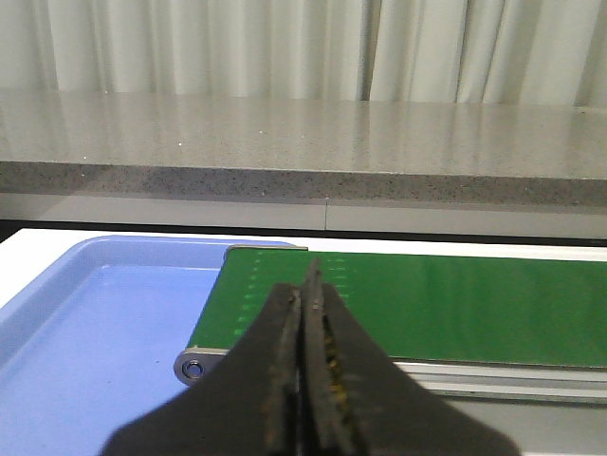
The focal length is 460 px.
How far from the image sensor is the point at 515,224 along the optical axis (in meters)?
0.63

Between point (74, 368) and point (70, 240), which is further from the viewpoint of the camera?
point (70, 240)

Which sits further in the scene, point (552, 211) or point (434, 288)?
point (552, 211)

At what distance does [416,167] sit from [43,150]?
0.51 metres

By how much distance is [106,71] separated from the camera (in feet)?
3.69

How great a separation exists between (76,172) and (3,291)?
178 mm

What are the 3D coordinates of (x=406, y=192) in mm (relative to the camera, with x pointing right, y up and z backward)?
(133, 19, -607)

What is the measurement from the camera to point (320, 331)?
0.10m

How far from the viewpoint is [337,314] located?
3.90 inches

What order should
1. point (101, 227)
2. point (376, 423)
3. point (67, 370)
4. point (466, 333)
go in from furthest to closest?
point (101, 227)
point (67, 370)
point (466, 333)
point (376, 423)

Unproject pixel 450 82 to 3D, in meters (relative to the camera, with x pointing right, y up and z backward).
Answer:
(0.359, 0.305, -1.145)

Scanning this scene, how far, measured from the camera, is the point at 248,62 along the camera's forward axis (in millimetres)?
1100

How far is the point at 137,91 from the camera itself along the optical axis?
3.700ft

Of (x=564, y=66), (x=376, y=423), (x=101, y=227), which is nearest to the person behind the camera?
(x=376, y=423)

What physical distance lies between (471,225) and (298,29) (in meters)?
0.68

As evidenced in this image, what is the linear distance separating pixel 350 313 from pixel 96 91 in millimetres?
1207

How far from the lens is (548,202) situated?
2.001 feet

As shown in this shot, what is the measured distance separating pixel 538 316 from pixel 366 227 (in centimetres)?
30.5

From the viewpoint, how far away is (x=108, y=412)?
1.131 feet

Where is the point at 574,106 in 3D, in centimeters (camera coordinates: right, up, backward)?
(65.3, 24.1, -113.5)

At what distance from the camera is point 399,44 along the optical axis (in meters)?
1.13

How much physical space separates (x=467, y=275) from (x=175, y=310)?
10.97 inches
